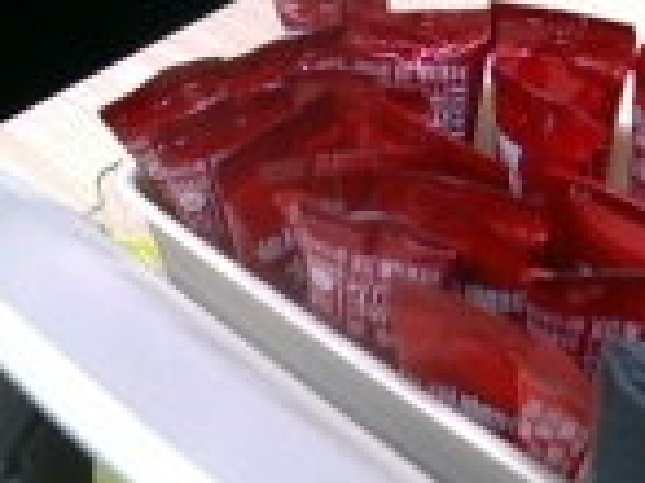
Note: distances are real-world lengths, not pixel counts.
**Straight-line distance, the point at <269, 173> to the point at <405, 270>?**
Approx. 3.3 centimeters.

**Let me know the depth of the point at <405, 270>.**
Approx. 14.1 centimeters.

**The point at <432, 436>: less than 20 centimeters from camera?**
Yes.

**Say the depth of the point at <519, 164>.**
Approx. 15.9 centimeters.

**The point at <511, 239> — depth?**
Approx. 14.5 centimeters.

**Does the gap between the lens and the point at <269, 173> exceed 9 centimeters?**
Yes.

